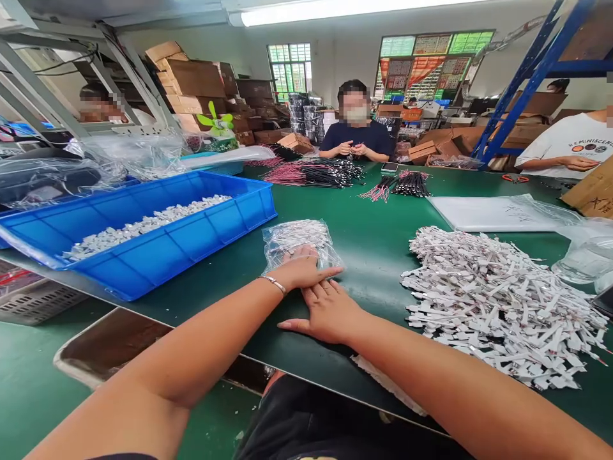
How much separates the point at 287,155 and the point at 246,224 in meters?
0.86

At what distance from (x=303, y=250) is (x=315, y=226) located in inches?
4.30

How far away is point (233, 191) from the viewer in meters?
0.66

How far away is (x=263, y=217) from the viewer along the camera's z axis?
1.941ft

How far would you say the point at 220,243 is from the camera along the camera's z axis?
1.654 feet

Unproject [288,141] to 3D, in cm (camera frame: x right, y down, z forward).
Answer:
(-22.0, -151.3, 261.0)

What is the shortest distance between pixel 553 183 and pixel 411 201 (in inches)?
30.47

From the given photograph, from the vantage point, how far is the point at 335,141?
1.18m

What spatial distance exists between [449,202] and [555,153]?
84.2 centimetres

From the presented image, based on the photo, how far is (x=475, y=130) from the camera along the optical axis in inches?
129.93

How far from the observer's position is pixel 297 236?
19.42 inches

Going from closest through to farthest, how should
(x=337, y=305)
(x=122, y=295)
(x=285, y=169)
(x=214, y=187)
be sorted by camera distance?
(x=337, y=305) < (x=122, y=295) < (x=214, y=187) < (x=285, y=169)

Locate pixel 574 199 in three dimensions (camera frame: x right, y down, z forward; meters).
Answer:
(0.926, -0.137, 0.555)

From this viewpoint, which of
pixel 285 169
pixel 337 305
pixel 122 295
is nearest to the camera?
pixel 337 305

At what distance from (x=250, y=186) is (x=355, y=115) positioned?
0.83m

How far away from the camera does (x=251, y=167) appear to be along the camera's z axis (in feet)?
3.68

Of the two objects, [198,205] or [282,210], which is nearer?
[198,205]

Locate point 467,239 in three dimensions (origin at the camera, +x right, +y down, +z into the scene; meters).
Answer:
(0.329, 0.026, 0.363)

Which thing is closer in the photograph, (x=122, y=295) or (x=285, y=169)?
(x=122, y=295)

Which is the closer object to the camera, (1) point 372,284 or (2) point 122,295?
(2) point 122,295

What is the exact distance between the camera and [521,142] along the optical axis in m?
1.43

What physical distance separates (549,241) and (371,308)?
2.023ft

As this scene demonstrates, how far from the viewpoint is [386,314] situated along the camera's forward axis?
2.177ft
